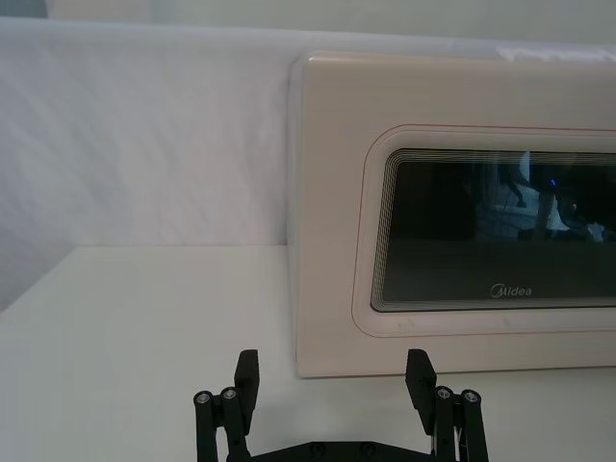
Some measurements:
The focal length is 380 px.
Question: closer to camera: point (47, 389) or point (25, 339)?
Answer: Point (47, 389)

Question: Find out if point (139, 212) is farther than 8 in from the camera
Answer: Yes

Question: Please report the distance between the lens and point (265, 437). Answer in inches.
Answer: 10.4 in

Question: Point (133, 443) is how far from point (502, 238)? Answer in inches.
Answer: 11.6 in

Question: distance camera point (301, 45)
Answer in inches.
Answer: 18.8 in

